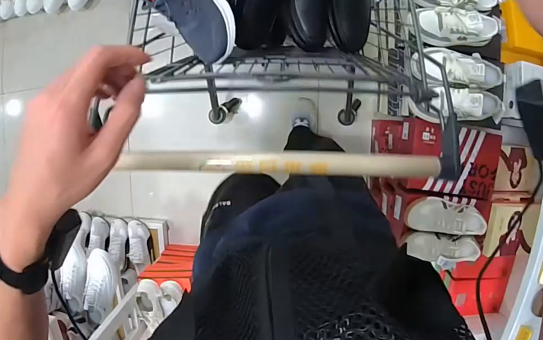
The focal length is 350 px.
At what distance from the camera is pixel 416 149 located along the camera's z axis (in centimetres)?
94.4

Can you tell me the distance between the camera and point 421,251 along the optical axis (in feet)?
3.114

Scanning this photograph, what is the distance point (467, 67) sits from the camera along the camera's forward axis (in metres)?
0.796

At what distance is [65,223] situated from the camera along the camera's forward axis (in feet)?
0.902

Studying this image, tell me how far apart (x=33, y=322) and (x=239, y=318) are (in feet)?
0.684

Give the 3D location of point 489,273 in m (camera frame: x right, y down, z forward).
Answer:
(0.904, 0.407, 1.179)

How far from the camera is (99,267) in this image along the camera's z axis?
3.299 feet

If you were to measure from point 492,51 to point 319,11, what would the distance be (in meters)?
0.628

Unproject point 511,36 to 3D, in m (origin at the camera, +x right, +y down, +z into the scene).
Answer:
(0.739, -0.411, 0.818)

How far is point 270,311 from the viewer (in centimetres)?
23.1

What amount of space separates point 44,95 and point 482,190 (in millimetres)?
1136

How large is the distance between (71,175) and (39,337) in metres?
0.203

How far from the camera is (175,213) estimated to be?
1.522 metres

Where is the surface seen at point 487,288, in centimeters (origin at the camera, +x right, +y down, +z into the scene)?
(91.9, 47.8, 119.6)

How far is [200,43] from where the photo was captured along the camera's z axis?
531 millimetres

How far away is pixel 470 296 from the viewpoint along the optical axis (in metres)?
1.202
